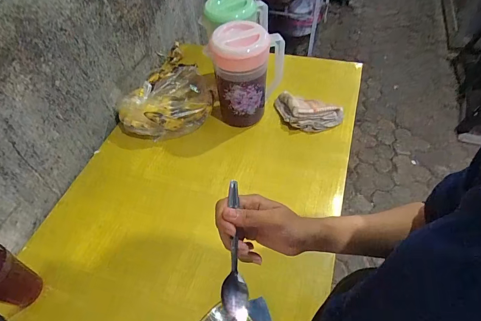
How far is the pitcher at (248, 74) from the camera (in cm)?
72.7
